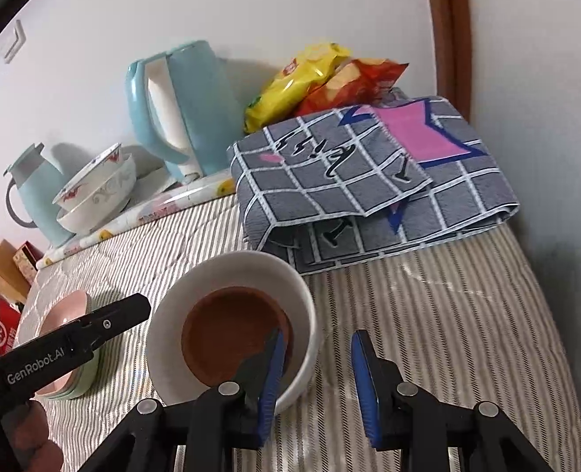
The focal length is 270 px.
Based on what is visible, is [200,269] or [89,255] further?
[89,255]

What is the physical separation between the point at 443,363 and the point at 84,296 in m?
0.381

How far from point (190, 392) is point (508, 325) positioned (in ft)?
0.784

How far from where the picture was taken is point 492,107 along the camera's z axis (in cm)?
31.7

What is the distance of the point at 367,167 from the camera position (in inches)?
10.02

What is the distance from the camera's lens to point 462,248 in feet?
0.689

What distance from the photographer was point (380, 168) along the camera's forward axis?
0.818 feet

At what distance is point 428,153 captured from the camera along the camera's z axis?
0.236 metres

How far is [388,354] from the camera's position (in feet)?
0.564

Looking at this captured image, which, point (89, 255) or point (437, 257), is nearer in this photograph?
point (437, 257)

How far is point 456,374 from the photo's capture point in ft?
0.479

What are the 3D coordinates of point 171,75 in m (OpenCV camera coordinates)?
(-0.156, -0.210, 0.284)

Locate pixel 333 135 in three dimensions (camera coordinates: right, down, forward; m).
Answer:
(0.043, -0.106, 0.272)

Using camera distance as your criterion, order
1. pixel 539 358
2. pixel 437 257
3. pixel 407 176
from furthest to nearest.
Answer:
pixel 407 176 > pixel 437 257 > pixel 539 358

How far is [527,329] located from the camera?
143 millimetres

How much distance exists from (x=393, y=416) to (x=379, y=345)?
0.125 metres

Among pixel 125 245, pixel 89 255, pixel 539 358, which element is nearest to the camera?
pixel 539 358

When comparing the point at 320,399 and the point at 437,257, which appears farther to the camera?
the point at 437,257

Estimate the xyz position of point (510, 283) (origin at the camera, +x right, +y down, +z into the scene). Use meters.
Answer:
(0.186, 0.035, 0.174)

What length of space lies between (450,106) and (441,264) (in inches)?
7.85

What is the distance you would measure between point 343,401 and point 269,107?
365 mm

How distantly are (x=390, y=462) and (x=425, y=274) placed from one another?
150mm

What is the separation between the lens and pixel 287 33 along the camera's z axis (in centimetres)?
36.9
